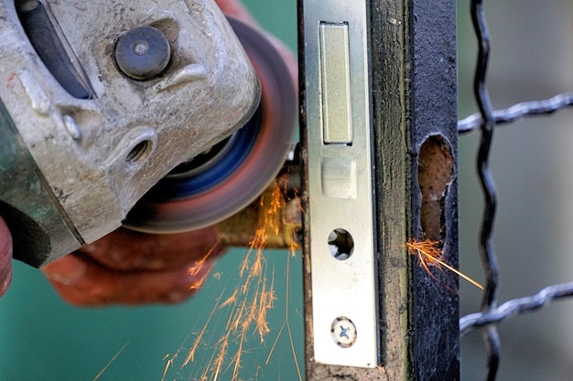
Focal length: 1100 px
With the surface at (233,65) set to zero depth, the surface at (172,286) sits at one hundred seventy-one millimetres.
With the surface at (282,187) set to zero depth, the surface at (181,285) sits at one hundred four millimetres.
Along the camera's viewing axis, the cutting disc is four hundred fifty-two millimetres out.
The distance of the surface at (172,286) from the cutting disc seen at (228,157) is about one hundred twenty-one millimetres.
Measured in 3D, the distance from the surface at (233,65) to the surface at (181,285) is one hundred ninety-eight millimetres.
